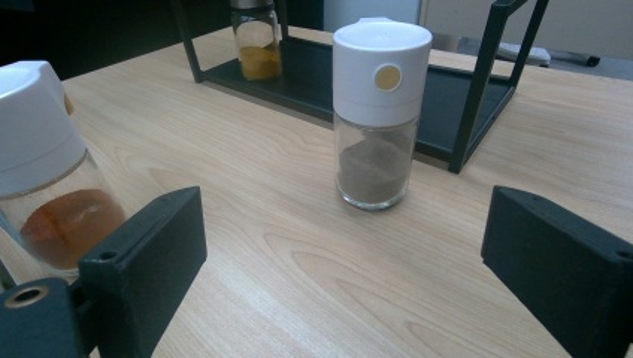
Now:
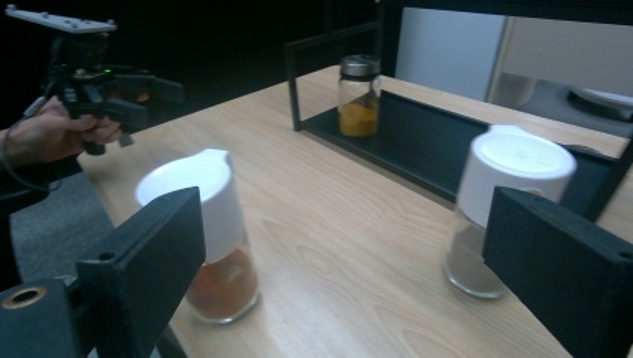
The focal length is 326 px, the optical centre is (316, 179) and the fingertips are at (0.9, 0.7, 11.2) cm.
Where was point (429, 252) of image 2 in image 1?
[325, 177]
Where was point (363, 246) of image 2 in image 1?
[257, 180]
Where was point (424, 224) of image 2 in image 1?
[323, 152]
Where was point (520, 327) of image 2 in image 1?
[410, 231]
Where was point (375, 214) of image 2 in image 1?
[273, 149]
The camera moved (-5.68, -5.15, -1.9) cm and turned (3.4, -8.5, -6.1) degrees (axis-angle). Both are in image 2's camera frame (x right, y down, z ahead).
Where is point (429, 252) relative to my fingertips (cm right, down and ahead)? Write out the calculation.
Same point in image 1: (325, 177)
Lens distortion: small
Corrected for the turn = (325, 177) rotated by (-3.4, 8.5, 6.1) degrees = (373, 200)
Shift in x = 373 - 429 = -56 px
Pixels from centre = 373 - 316 = 57 px
Depth = (focal length * move right - pixels from centre * move ahead) / shift = (326 * (-5.68) - 57 * (-1.9)) / (-56) = (-1851.68 - (-108.3)) / (-56) = -1743.38 / (-56) = 31.1 cm
Right of the camera = (x - centre x) * depth / focal length = (429 - 316) * 31.1 / 326 = 10.8 cm
Down from the camera = (y - centre y) * depth / focal length = (252 - 179) * 31.1 / 326 = 7.0 cm
From the fingertips = (right, down, depth) - fingertips = (10.8, 7.0, 31.1) - (0.9, 0.7, 11.2) = (9.9, 6.3, 19.9) cm
Would closing now pinch that exact spot? no
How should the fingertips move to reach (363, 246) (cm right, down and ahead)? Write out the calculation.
Same point in image 1: (257, 180)
Lens distortion: small
Corrected for the turn = (257, 180) rotated by (-3.4, 8.5, 6.1) degrees = (305, 196)
Shift in x = 305 - 363 = -58 px
Pixels from centre = 305 - 316 = -11 px
Depth = (focal length * move right - pixels from centre * move ahead) / shift = (326 * (-5.68) - (-11) * (-1.9)) / (-58) = (-1851.68 - 20.9) / (-58) = -1872.58 / (-58) = 32.3 cm
Right of the camera = (x - centre x) * depth / focal length = (363 - 316) * 32.3 / 326 = 4.7 cm
Down from the camera = (y - centre y) * depth / focal length = (246 - 179) * 32.3 / 326 = 6.6 cm
From the fingertips = (right, down, depth) - fingertips = (4.7, 6.6, 32.3) - (0.9, 0.7, 11.2) = (3.8, 5.9, 21.1) cm
Would closing now pinch that exact spot? no
